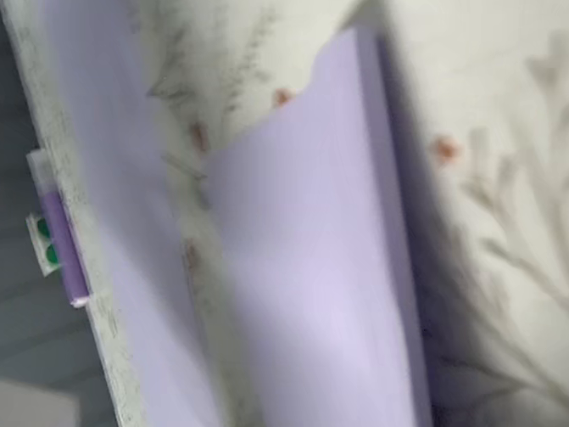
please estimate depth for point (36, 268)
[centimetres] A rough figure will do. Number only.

71

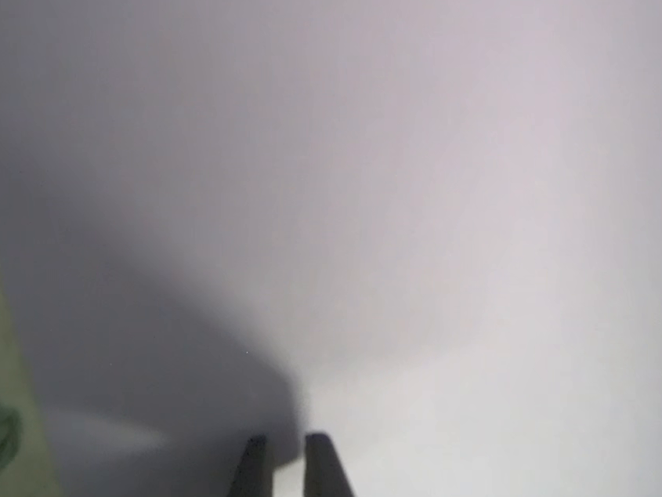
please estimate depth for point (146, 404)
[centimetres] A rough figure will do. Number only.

9

